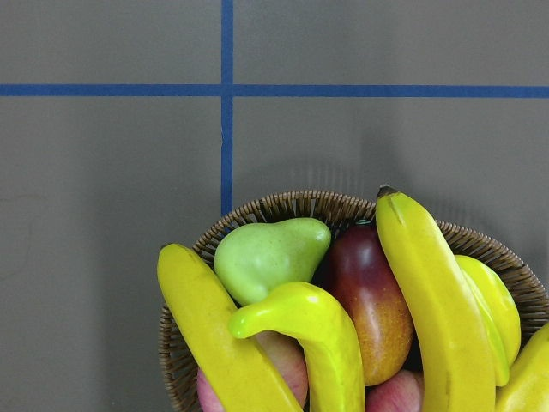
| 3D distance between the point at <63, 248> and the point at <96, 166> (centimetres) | 7.6 |
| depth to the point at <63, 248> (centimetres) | 34.2 |
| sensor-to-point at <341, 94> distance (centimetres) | 34.0 |
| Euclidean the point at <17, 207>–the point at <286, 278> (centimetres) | 24.5 |
